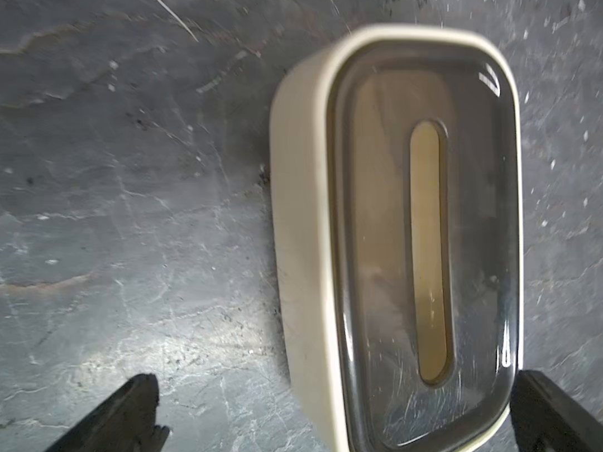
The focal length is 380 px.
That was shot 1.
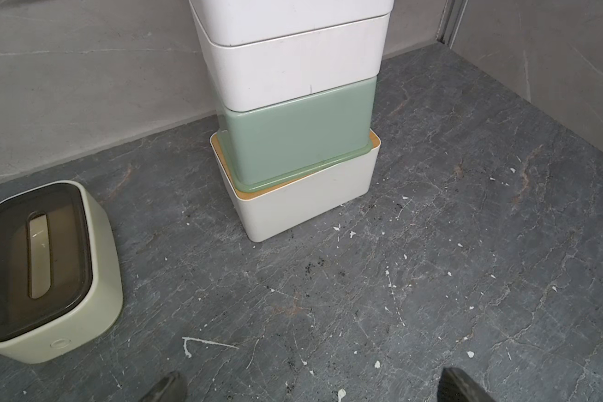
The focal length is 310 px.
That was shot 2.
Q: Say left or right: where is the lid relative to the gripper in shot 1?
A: right
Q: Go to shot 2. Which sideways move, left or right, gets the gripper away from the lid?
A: right
